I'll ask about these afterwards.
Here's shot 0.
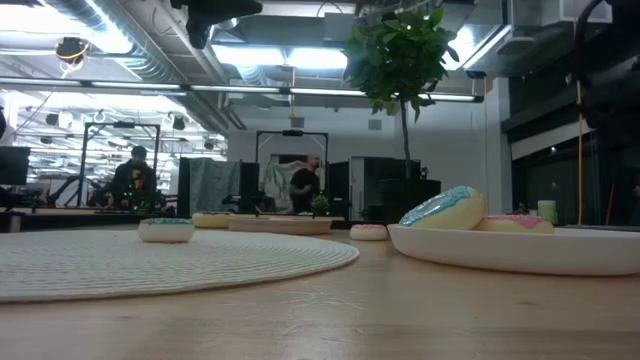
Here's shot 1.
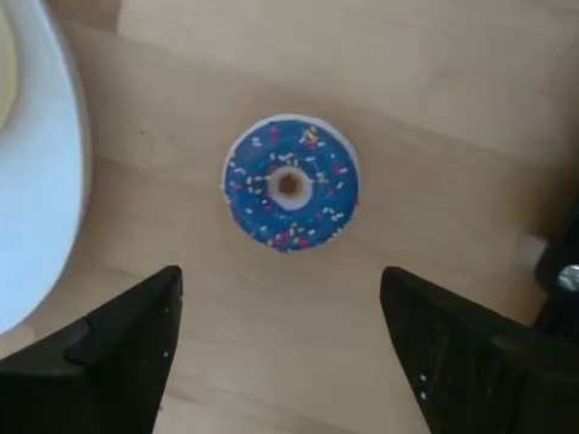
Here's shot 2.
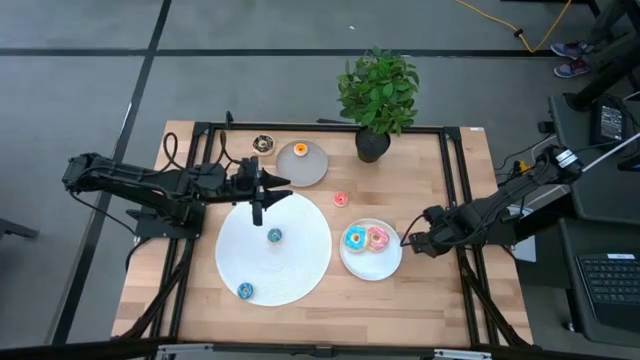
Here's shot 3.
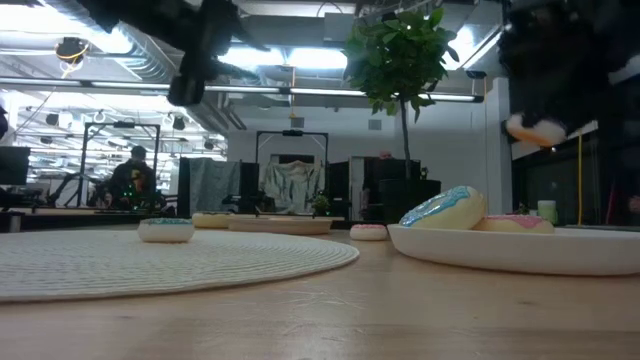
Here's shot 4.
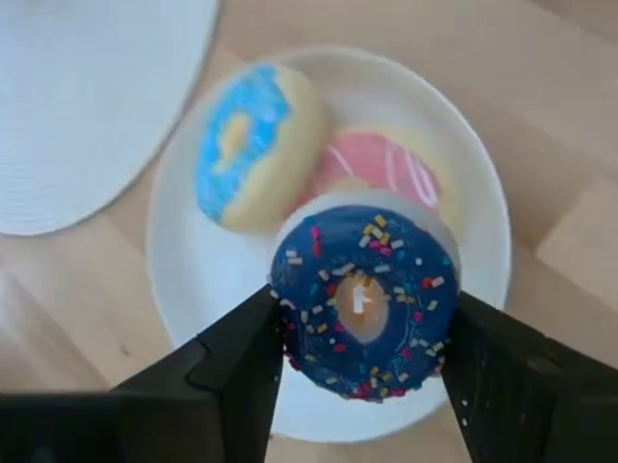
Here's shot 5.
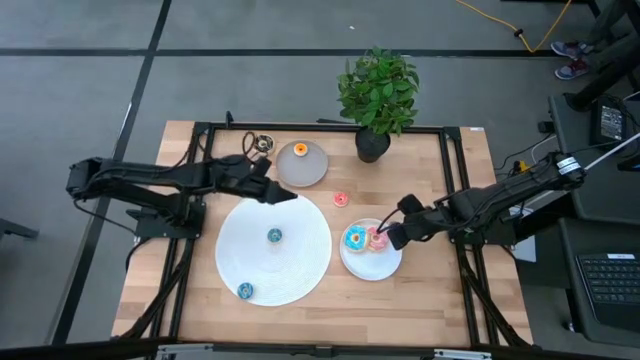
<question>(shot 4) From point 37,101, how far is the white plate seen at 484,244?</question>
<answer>33.1 cm</answer>
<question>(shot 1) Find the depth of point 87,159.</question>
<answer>13.3 cm</answer>
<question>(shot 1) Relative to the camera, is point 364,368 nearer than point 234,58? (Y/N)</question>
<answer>N</answer>
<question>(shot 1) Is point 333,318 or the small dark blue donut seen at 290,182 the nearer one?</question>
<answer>The small dark blue donut seen at 290,182</answer>
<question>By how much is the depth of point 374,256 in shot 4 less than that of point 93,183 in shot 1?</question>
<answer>7.2 cm</answer>
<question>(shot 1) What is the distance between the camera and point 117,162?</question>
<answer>15.1 cm</answer>
